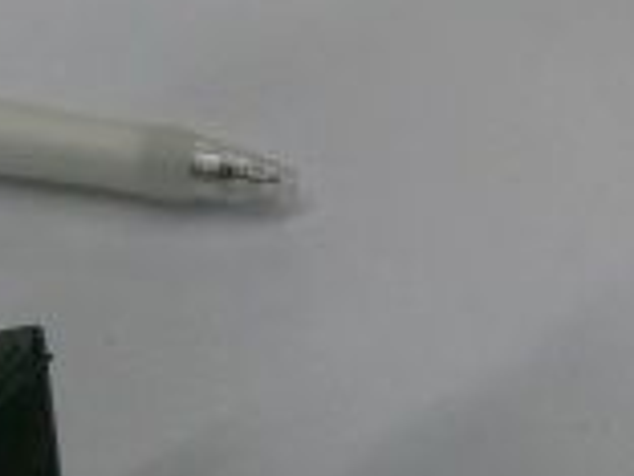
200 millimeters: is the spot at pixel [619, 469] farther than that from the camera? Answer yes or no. No.
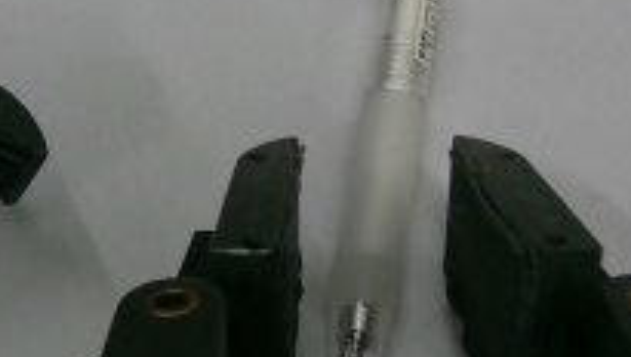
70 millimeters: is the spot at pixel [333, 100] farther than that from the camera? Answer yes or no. Yes.
